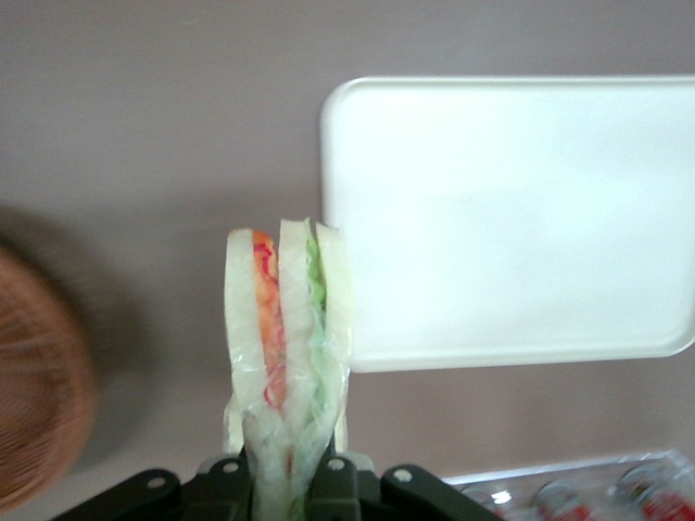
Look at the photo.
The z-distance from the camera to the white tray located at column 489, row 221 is 0.39 metres.
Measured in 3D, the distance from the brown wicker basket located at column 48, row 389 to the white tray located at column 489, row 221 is 0.43 metres.
